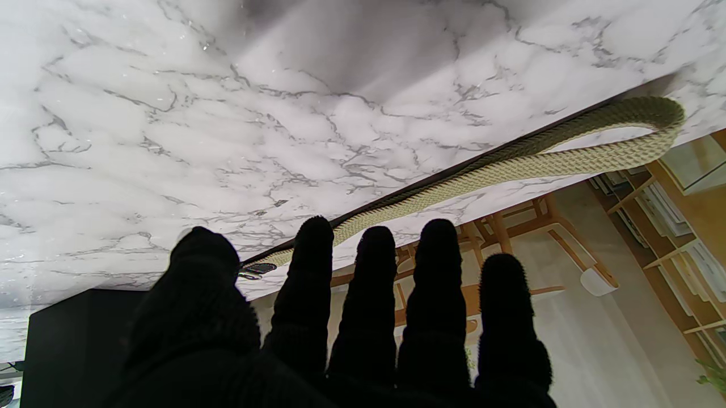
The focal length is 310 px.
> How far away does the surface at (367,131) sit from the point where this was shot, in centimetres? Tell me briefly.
The surface at (367,131) appears at a camera distance of 20 cm.
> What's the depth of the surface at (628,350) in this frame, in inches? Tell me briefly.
The depth of the surface at (628,350) is 20 in.
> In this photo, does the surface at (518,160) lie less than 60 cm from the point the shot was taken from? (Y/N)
Y
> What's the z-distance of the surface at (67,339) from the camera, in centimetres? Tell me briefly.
From the lens, the surface at (67,339) is about 36 cm away.
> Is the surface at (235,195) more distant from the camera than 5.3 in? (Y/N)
Y
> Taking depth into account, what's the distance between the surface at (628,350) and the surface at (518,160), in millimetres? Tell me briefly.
The surface at (628,350) and the surface at (518,160) sit about 474 mm from each other.
